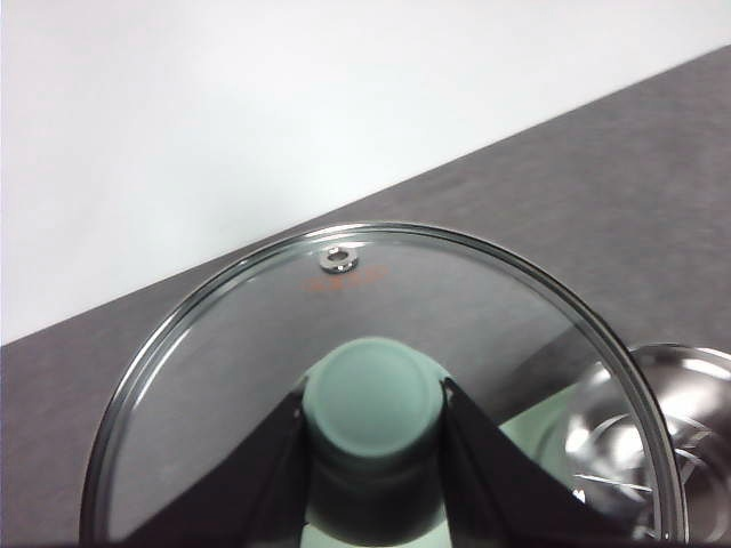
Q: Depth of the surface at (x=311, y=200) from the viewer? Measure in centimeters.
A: Around 58.2 cm.
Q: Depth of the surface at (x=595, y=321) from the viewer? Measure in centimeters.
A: Around 16.6 cm.
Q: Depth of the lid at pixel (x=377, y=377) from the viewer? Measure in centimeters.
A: Around 11.1 cm.
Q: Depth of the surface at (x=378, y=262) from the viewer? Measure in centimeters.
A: Around 18.1 cm.
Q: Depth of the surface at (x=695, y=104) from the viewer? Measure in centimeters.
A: Around 68.9 cm.
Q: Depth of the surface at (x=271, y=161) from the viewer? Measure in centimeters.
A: Around 51.5 cm.
